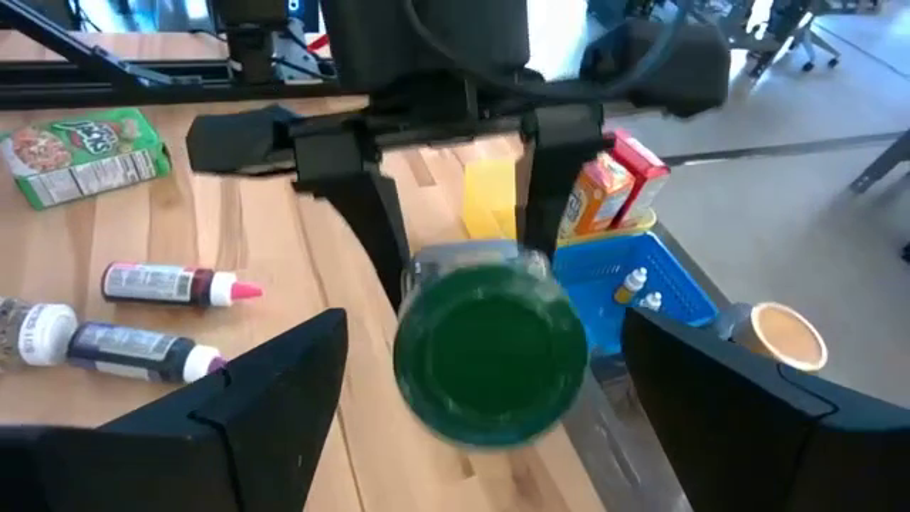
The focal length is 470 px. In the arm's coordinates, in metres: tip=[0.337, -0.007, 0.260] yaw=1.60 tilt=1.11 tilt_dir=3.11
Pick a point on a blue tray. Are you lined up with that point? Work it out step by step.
Blue tray: at (590, 296)
Going straight down, the gripper lands at: (498, 332)
Offset right in the image ≈ 0.170 m
Offset up in the image ≈ 0.240 m
Image right, in the arm's axes = (cos(yaw), sin(yaw)) = (cos(1.60), sin(1.60)) = (-0.029, 1.000)
Image up, in the arm's axes = (-sin(yaw), cos(yaw)) = (-1.000, -0.029)
Move = offset right × image right + offset up × image up = 0.170 × (-0.029, 1.000) + 0.240 × (-1.000, -0.029) = (-0.245, 0.163) m
New position = tip + move = (0.337, -0.007) + (-0.245, 0.163) = (0.092, 0.156) m
Length of the move = √((-0.245)² + 0.163²) = 0.294 m
Lined up (within 0.02 m)? 0.294 ≥ 0.02, so no
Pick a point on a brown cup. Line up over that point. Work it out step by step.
Brown cup: at (787, 339)
Going straight down, the gripper lands at: (498, 332)
Offset right in the image ≈ 0.264 m
Offset up in the image ≈ 0.128 m
Image right, in the arm's axes = (cos(yaw), sin(yaw)) = (cos(1.60), sin(1.60)) = (-0.029, 1.000)
Image up, in the arm's axes = (-sin(yaw), cos(yaw)) = (-1.000, -0.029)
Move = offset right × image right + offset up × image up = 0.264 × (-0.029, 1.000) + 0.128 × (-1.000, -0.029) = (-0.136, 0.260) m
New position = tip + move = (0.337, -0.007) + (-0.136, 0.260) = (0.201, 0.253) m
Length of the move = √((-0.136)² + 0.260²) = 0.293 m
Lined up to begin with (within 0.02 m)? 0.293 ≥ 0.02, so no
